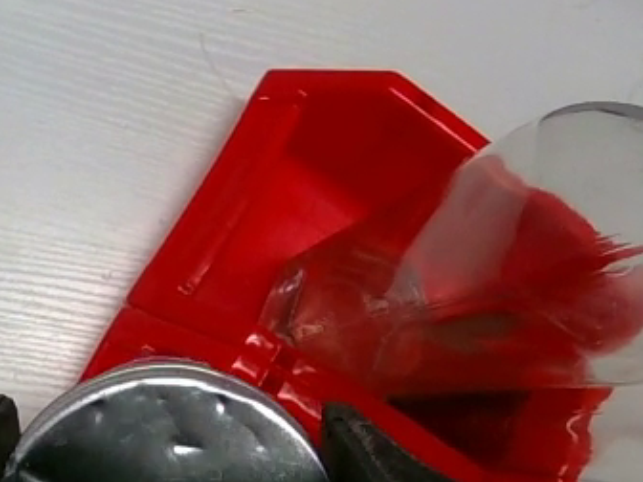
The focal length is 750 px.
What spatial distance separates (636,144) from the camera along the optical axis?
18.1 centimetres

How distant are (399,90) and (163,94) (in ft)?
0.364

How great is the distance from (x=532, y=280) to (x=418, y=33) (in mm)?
241

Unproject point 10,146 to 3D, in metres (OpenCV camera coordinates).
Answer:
(-0.132, -0.041, 0.311)

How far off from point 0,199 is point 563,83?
0.955ft

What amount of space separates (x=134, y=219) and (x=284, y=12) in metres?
0.126

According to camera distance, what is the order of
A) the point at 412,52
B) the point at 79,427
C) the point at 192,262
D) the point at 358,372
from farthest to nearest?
the point at 412,52, the point at 192,262, the point at 358,372, the point at 79,427

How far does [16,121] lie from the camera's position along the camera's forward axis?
31.5 cm

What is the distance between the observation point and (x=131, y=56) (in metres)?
0.340

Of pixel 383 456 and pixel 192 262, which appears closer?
pixel 383 456

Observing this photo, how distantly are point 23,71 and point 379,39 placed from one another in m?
0.172

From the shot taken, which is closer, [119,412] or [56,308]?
[119,412]

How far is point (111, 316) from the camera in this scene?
0.311 metres

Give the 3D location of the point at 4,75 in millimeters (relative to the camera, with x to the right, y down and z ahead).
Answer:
(-137, -72, 317)

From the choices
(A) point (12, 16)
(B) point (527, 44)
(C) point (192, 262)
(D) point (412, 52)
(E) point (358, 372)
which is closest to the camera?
(E) point (358, 372)

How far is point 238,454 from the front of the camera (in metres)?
0.112

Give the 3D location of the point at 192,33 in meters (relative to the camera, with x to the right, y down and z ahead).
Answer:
(-0.060, -0.095, 0.353)

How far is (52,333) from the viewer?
0.300m

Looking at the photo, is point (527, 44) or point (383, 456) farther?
point (527, 44)

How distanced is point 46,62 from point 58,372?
136 millimetres

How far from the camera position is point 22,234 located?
12.01 inches

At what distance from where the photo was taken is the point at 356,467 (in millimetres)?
112

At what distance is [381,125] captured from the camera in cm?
30.3
